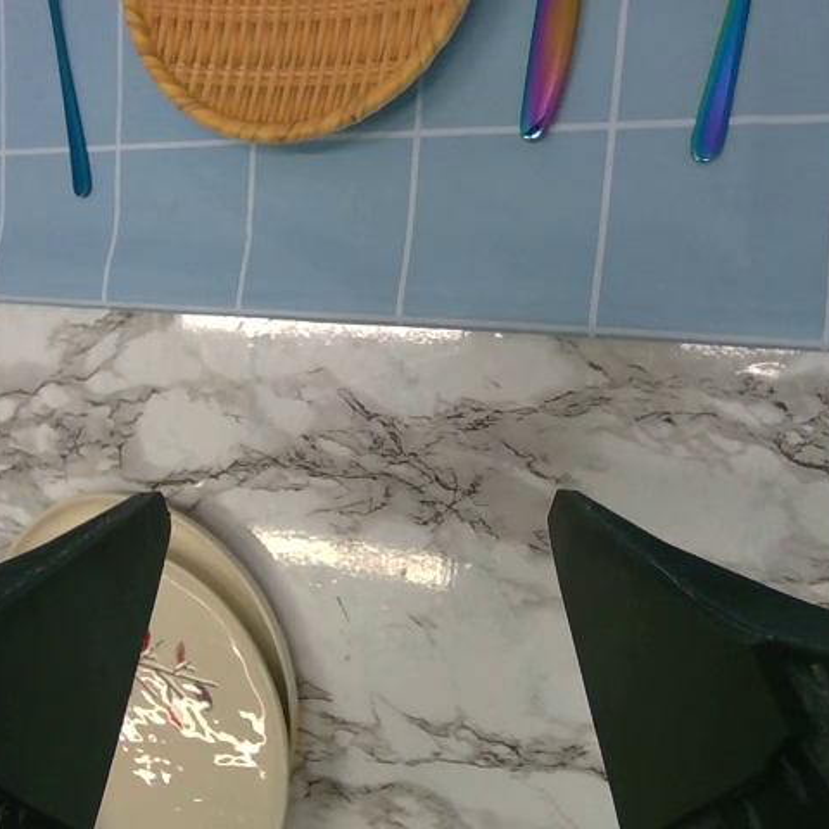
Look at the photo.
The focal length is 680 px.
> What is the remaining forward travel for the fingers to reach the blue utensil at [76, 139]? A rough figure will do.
27 centimetres
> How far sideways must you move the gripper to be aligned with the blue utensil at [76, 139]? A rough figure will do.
16 centimetres to the left
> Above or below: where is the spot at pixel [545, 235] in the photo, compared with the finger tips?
above
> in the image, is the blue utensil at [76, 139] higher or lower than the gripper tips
higher
